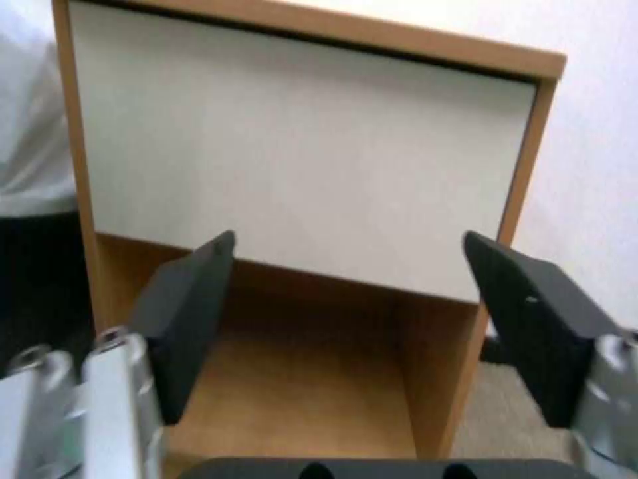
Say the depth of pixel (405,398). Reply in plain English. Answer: In this image, the depth of pixel (405,398) is roughly 48.3 centimeters.
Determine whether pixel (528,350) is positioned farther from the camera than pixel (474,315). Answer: no
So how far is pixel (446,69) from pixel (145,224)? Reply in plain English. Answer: Measured point to point, pixel (446,69) and pixel (145,224) are 27.0 centimeters apart.
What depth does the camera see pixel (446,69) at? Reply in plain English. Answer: Pixel (446,69) lies at roughly 23.6 centimeters from the camera.
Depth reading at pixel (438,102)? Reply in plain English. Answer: Along the camera's viewing axis, pixel (438,102) is 24.3 centimeters out.
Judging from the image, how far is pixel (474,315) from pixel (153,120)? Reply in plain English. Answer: A straight line from pixel (474,315) to pixel (153,120) would be 31.5 centimeters long.
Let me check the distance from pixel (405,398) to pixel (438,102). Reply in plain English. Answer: In the real scene, pixel (405,398) and pixel (438,102) are separated by 35.3 centimeters, point to point.
